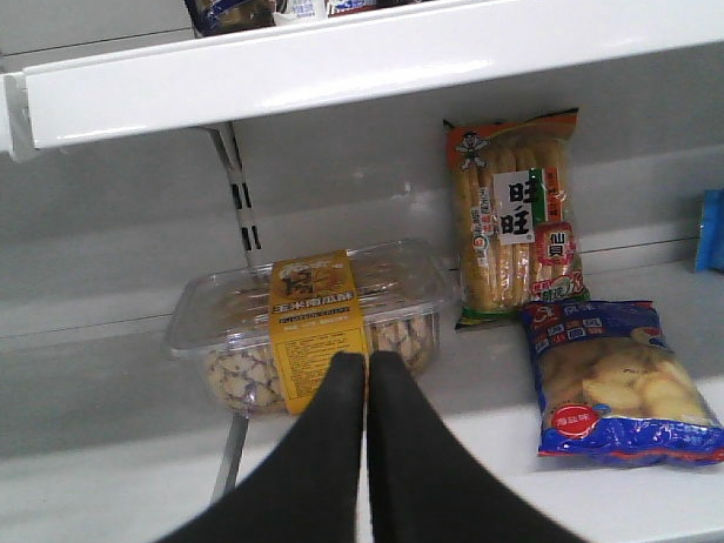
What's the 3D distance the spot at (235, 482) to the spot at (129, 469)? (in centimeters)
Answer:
It's about 9.4 cm.
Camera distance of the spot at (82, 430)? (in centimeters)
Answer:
52.5 cm from the camera.
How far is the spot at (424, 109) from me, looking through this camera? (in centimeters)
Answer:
Looks like 59.0 cm.
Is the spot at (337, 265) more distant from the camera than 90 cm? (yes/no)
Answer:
No.
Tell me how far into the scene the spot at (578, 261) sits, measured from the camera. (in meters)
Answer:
Around 0.566 m.
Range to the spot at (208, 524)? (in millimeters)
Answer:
Looks like 63 mm.
